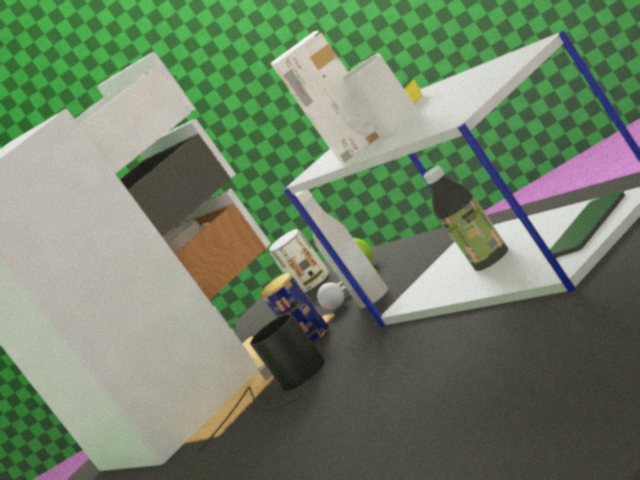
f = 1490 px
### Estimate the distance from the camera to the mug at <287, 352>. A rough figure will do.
Somewhere near 2.4 metres.

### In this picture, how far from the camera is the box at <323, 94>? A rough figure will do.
Its depth is about 2.3 metres.

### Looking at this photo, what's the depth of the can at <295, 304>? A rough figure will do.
I'd say 2.6 metres.

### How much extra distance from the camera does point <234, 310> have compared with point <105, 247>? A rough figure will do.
It's 3.4 metres deeper.

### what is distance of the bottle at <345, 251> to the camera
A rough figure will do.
2.6 metres.

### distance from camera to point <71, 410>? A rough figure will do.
Its depth is about 2.7 metres.

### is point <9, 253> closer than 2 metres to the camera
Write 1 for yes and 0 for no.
0

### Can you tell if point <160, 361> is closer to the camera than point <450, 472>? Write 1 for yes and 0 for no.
0

